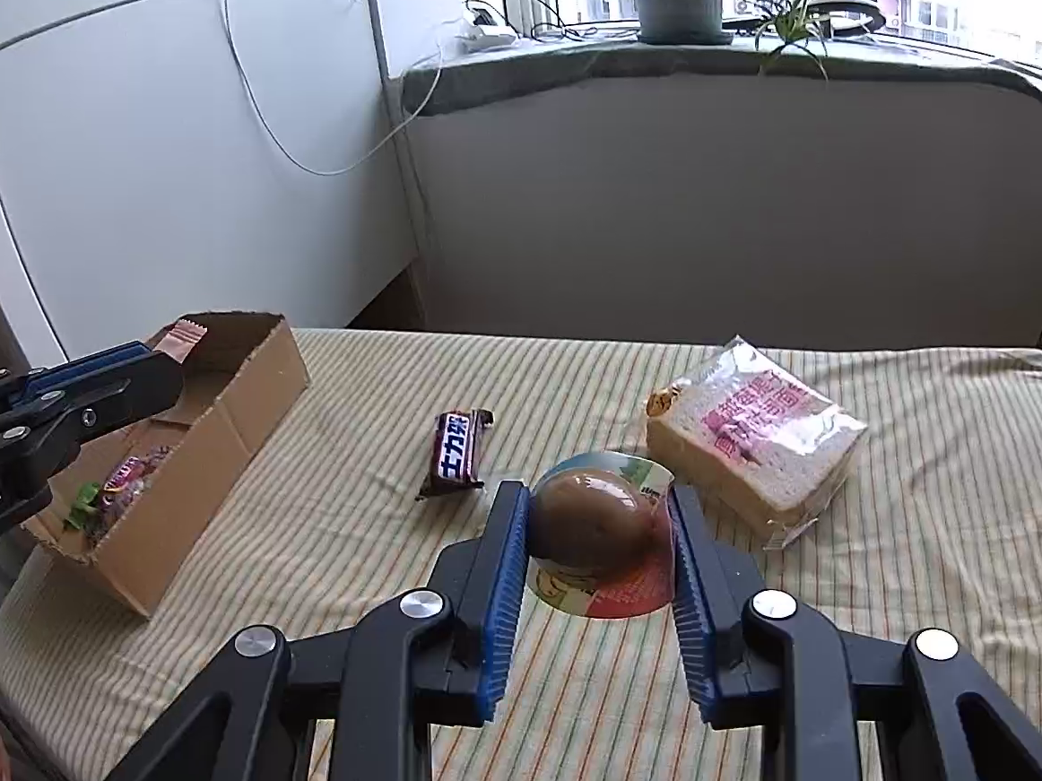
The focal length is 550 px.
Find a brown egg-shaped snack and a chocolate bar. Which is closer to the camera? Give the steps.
Brown egg-shaped snack: at (588, 523), depth: about 10.1 cm
Chocolate bar: at (459, 429), depth: about 33.2 cm
Comparison: 10.1 < 33.2
Answer: brown egg-shaped snack
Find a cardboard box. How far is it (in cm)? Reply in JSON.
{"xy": [245, 373], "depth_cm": 33.3}
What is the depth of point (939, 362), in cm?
35.7
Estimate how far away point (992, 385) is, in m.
0.331
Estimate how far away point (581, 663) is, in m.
0.223
